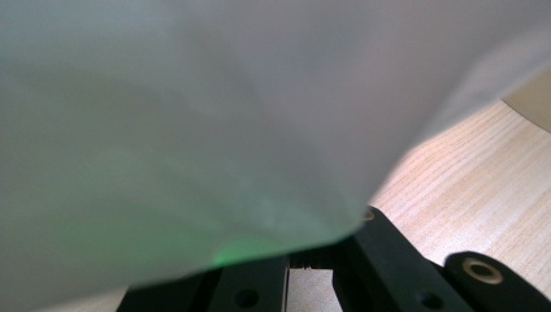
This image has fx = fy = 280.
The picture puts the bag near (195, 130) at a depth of 10.6 cm.
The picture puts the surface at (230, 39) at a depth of 13.0 cm.
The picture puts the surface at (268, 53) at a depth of 13.1 cm.
